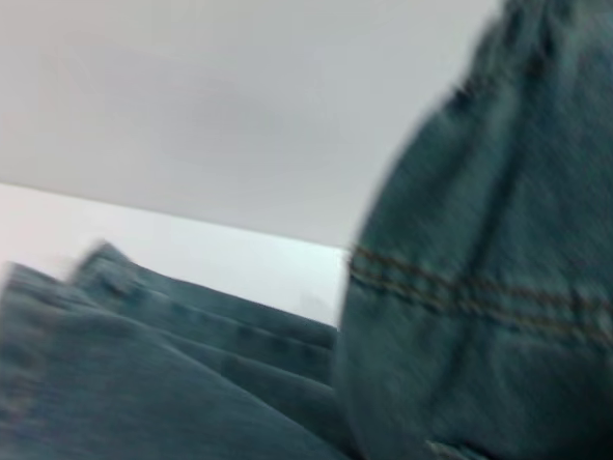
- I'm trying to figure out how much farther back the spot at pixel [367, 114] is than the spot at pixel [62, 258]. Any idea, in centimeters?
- I'd say 7.4 cm.
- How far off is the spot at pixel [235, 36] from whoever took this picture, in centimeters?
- Looks like 33.1 cm.
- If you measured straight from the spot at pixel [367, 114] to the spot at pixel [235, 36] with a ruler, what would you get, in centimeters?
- Approximately 9.8 cm.
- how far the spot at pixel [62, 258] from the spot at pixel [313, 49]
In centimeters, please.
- Best guess: 17.3 cm.
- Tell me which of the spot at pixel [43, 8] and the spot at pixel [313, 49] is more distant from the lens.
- I think the spot at pixel [313, 49].
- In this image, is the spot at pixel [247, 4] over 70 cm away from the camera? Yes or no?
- no
